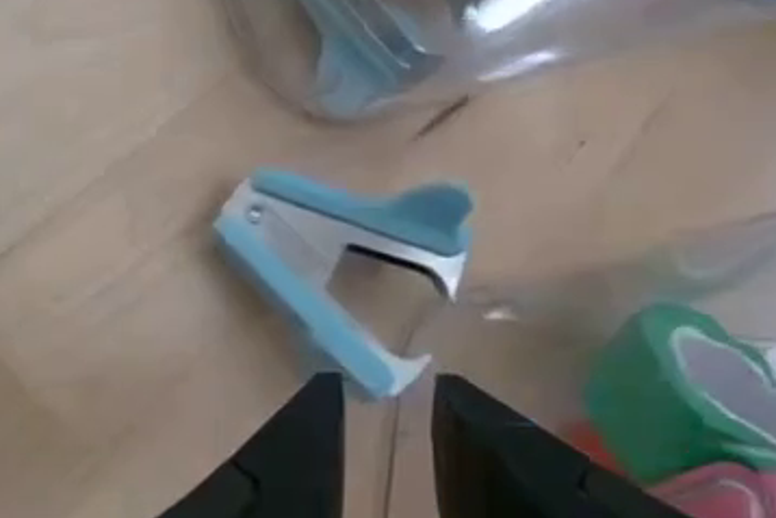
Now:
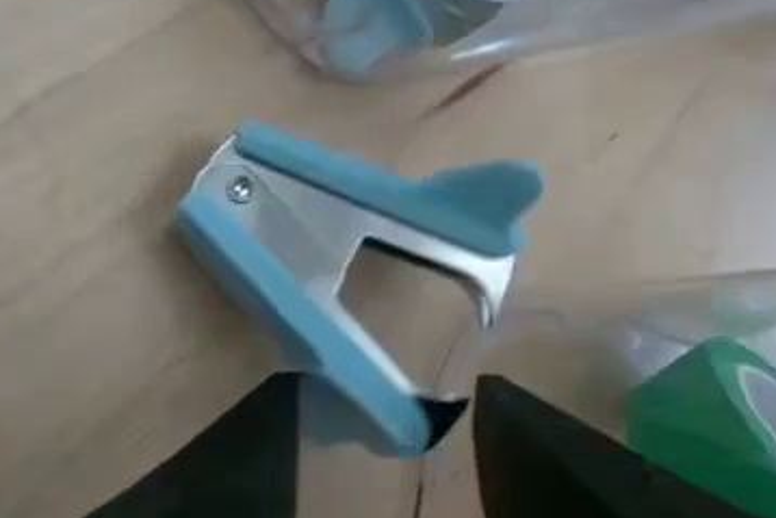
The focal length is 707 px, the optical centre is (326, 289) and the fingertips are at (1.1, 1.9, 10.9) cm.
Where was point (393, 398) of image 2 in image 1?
[371, 360]
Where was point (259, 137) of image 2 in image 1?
[266, 177]
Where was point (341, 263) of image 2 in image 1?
[330, 263]
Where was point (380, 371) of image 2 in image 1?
[360, 340]
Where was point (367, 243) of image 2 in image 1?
[349, 248]
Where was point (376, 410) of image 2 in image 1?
[357, 370]
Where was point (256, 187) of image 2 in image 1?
[266, 212]
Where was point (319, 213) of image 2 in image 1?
[312, 228]
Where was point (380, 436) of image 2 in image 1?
[361, 389]
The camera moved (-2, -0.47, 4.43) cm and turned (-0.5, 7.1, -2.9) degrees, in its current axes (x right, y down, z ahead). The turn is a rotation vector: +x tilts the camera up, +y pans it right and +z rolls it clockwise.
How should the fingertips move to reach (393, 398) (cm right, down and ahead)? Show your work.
Same point in image 1: (371, 360)
Lens distortion: small
Without the rotation = (371, 360) rotated by (0.5, -7.1, 2.9) degrees = (280, 354)
Disparity in x = 280 − 393 = -113 px
Pixels from centre = 280 − 326 = -46 px
Depth = (focal length × move right − pixels from centre × move ahead) / disparity = (707 × (-2) − (-46) × 4.43) / (-113) = (-1414 − (-203.78)) / (-113) = -1210.22 / (-113) = 10.7 cm
Right of the camera = (x − centre x) × depth / focal length = (393 − 326) × 10.7 / 707 = 1.0 cm
Down from the camera = (y − centre y) × depth / focal length = (398 − 289) × 10.7 / 707 = 1.6 cm
From the fingertips = (right, down, depth) − fingertips = (1.0, 1.6, 10.7) − (1.1, 1.9, 10.9) = (-0.1, -0.3, -0.2) cm
Between the fingers? yes
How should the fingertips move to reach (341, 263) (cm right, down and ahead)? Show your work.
Same point in image 1: (330, 263)
Lens distortion: small
Without the rotation = (330, 263) rotated by (0.5, -7.1, 2.9) degrees = (244, 255)
Disparity in x = 244 − 341 = -97 px
Pixels from centre = 244 − 326 = -82 px
Depth = (focal length × move right − pixels from centre × move ahead) / disparity = (707 × (-2) − (-82) × 4.43) / (-97) = (-1414 − (-363.26)) / (-97) = -1050.74 / (-97) = 10.8 cm
Right of the camera = (x − centre x) × depth / focal length = (341 − 326) × 10.8 / 707 = 0.2 cm
Down from the camera = (y − centre y) × depth / focal length = (263 − 289) × 10.8 / 707 = -0.4 cm
From the fingertips = (right, down, depth) − fingertips = (0.2, -0.4, 10.8) − (1.1, 1.9, 10.9) = (-0.9, -2.3, -0.1) cm
Between the fingers? no
